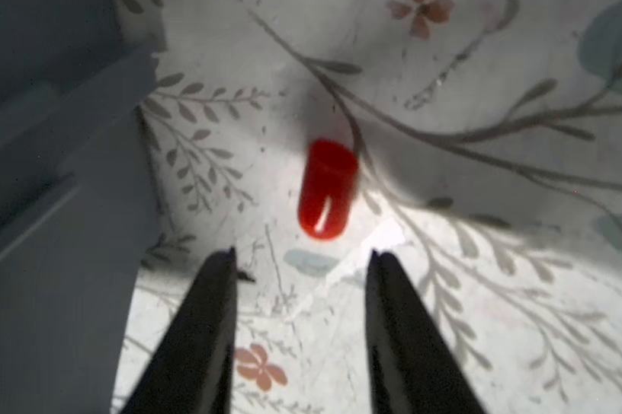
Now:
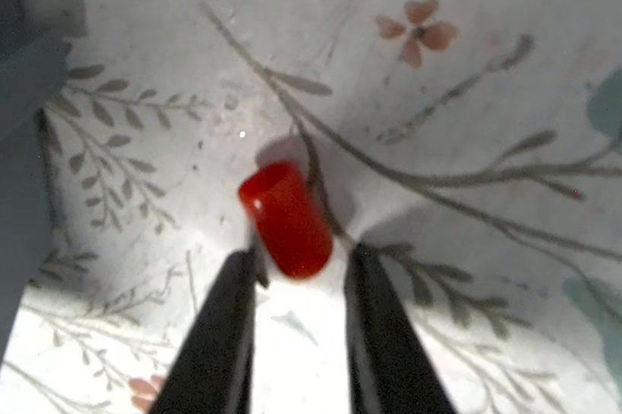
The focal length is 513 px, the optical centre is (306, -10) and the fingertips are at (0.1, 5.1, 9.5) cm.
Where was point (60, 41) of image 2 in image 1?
[149, 56]
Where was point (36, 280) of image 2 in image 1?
[149, 262]
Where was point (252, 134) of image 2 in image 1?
[303, 115]
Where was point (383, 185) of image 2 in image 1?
[416, 146]
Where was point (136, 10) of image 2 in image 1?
[202, 24]
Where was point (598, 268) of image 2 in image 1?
[621, 203]
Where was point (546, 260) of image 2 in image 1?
[572, 201]
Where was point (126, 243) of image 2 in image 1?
[216, 222]
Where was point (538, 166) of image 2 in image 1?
[546, 113]
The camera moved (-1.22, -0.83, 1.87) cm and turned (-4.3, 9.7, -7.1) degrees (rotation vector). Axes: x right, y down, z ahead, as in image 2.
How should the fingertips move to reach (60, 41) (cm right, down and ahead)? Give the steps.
In image 1: (149, 56)
Lens distortion: small
With the camera's turn undone = (149, 56) rotated by (4.3, -9.7, 7.1) degrees = (44, -6)
Parallax in y = -6 − 41 = -47 px
Pixels from centre = -6 − (-10) = 4 px
Depth = (focal length × move down − pixels from centre × move ahead) / parallax = (513 × (-0.83) − 4 × 1.87) / (-47) = (-425.79 − 7.48) / (-47) = -433.27 / (-47) = 9.2 cm
Right of the camera = (x − centre x) × depth / focal length = (60 − 306) × 9.2 / 513 = -4.4 cm
Down from the camera = (y − centre y) × depth / focal length = (41 − (-10)) × 9.2 / 513 = 0.9 cm
Offset = (right, down, depth) − fingertips = (-4.4, 0.9, 9.2) − (0.1, 5.1, 9.5) = (-4.5, -4.2, -0.3) cm
Is that point where the fingertips would close? no
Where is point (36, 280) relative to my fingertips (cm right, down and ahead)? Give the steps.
In image 1: (149, 262)
Lens distortion: small
With the camera's turn undone = (149, 262) rotated by (4.3, -9.7, 7.1) degrees = (23, 205)
Parallax in y = 205 − 280 = -75 px
Pixels from centre = 205 − (-10) = 215 px
Depth = (focal length × move down − pixels from centre × move ahead) / parallax = (513 × (-0.83) − 215 × 1.87) / (-75) = (-425.79 − 402.05) / (-75) = -827.84 / (-75) = 11.0 cm
Right of the camera ≈ -5.8 cm
Down from the camera ≈ 5.8 cm
Offset = (right, down, depth) − fingertips = (-5.8, 5.8, 11.0) − (0.1, 5.1, 9.5) = (-5.9, 0.7, 1.5) cm
Is that point where the fingertips would close? no
